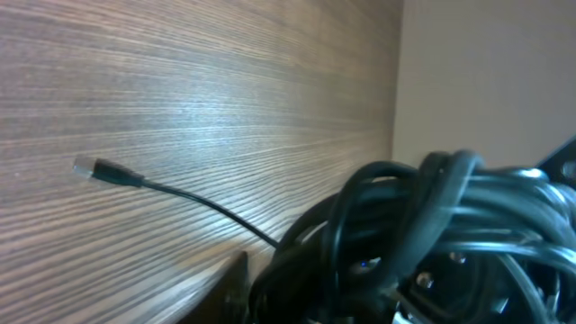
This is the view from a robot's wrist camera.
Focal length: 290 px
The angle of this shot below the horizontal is 35 deg.
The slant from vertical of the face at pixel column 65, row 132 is 90 deg.
